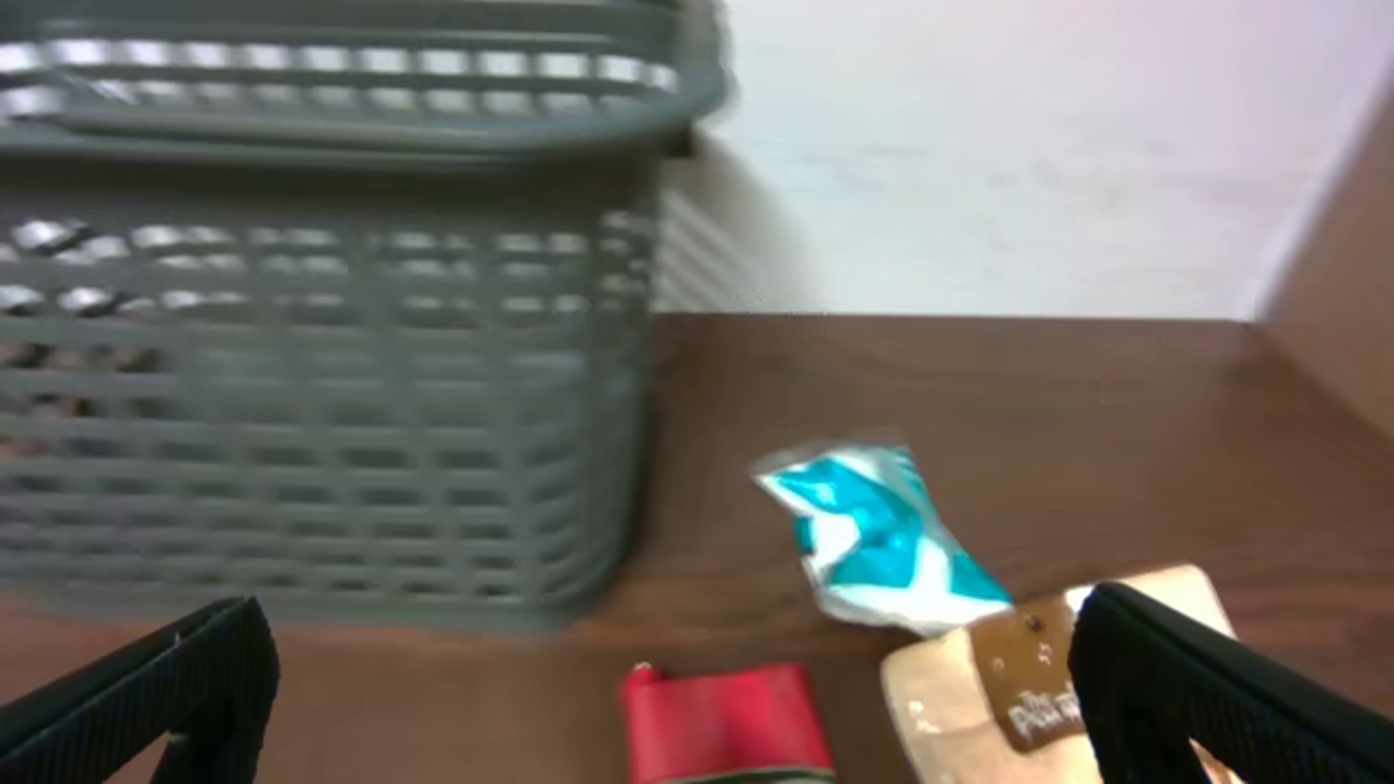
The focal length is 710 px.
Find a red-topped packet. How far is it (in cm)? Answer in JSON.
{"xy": [724, 728], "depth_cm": 30.5}
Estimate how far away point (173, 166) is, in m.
0.185
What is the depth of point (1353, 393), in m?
0.555
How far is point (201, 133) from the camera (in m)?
0.177
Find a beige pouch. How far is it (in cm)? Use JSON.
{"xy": [961, 752], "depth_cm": 32.0}
